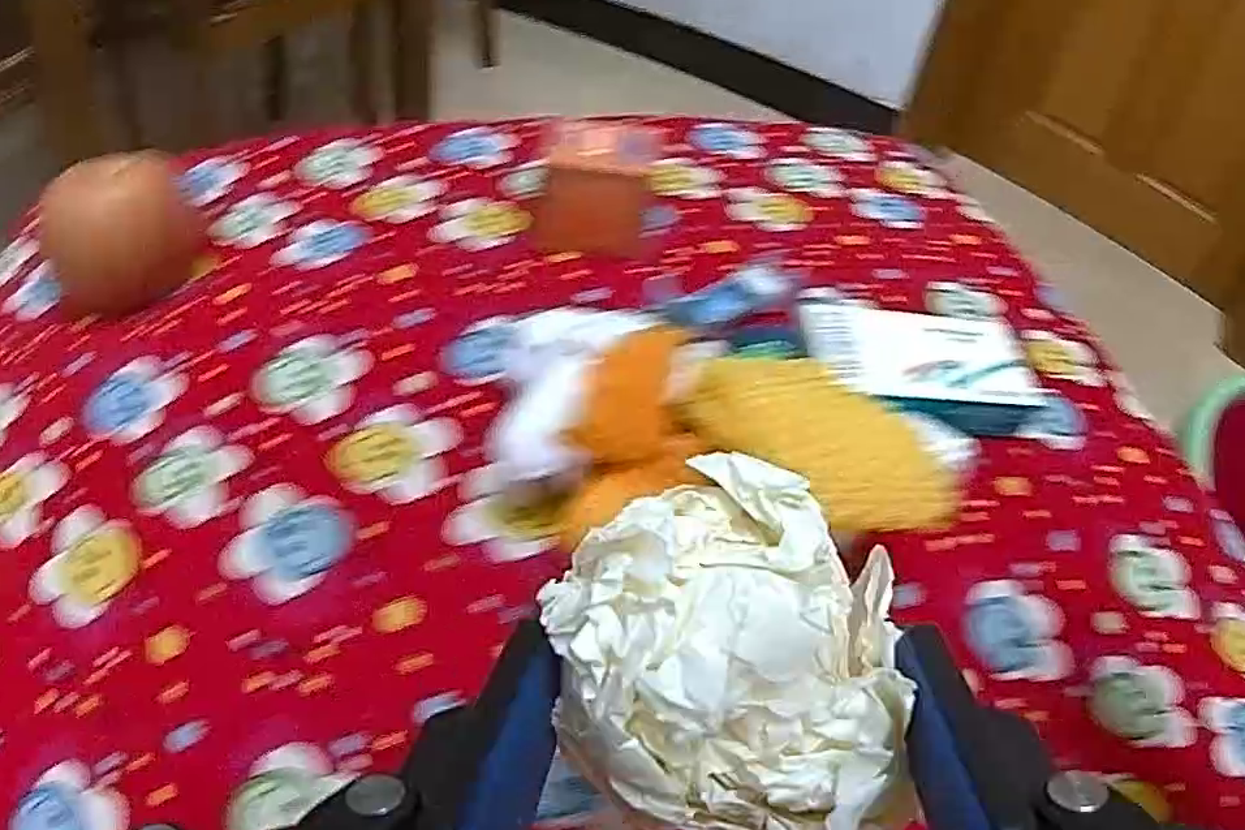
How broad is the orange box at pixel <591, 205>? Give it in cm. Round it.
4
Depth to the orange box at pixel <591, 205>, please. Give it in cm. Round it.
32
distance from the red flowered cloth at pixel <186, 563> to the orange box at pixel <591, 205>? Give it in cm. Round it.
21
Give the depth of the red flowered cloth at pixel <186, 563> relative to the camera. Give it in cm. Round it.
20
